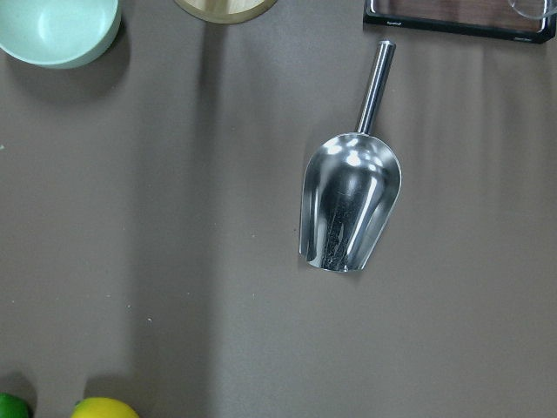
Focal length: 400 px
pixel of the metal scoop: 352,201
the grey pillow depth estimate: can't see any grey pillow
